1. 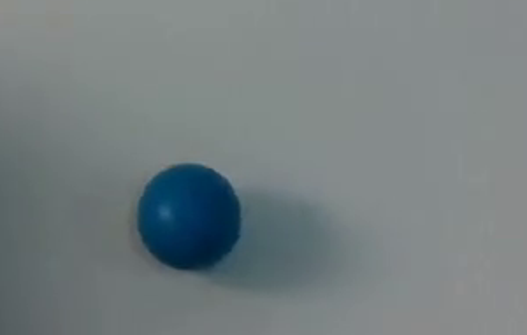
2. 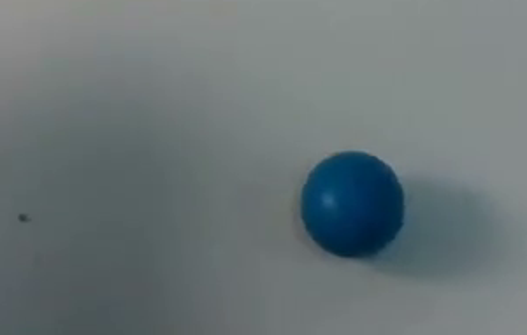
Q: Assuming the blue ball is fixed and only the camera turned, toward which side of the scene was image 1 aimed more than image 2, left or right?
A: right
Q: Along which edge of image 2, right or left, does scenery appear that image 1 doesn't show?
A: left
